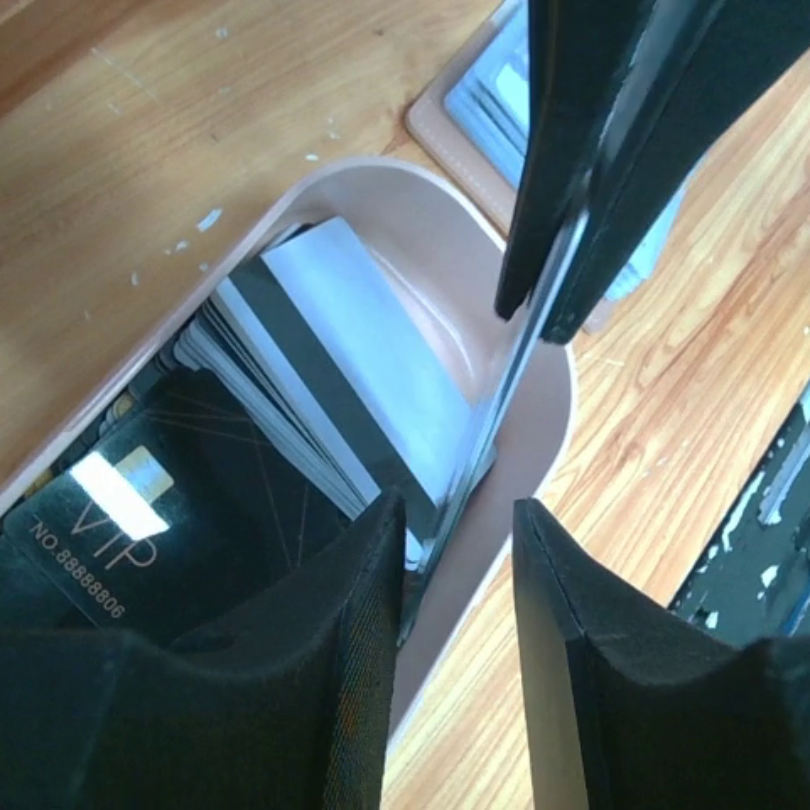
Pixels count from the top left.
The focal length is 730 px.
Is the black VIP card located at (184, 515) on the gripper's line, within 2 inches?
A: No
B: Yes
A: No
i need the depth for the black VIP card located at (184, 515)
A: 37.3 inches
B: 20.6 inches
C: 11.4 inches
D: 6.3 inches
D: 6.3 inches
